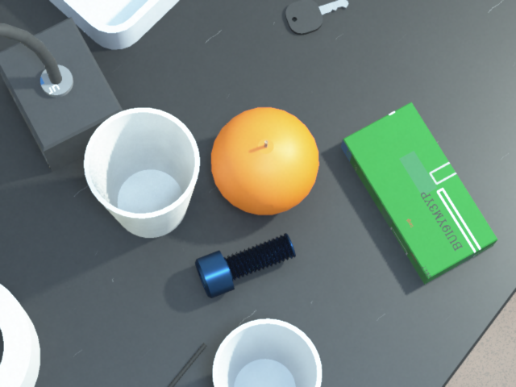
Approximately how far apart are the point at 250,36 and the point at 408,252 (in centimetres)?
21.1

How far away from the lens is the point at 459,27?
1102 mm

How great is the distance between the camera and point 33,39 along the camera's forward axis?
0.96 m

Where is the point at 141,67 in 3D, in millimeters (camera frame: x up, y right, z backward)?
(98, -90, -1089)

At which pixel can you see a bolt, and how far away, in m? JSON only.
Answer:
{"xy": [240, 264], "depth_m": 1.024}

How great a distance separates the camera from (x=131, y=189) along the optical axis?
3.469 ft

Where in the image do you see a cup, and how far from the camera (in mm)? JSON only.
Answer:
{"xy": [143, 169], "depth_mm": 1060}

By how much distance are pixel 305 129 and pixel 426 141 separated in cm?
9.8

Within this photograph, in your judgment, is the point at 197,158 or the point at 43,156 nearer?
the point at 197,158

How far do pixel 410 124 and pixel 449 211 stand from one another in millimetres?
73

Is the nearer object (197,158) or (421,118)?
(197,158)

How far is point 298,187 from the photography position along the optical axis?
100.7 centimetres

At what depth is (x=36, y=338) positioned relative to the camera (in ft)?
3.35

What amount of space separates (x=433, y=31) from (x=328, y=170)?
0.466 feet

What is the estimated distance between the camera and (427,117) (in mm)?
1081

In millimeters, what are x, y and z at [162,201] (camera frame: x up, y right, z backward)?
(-6, -72, -1055)

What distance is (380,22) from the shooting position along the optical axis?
1102 mm

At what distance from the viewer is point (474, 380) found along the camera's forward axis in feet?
5.71
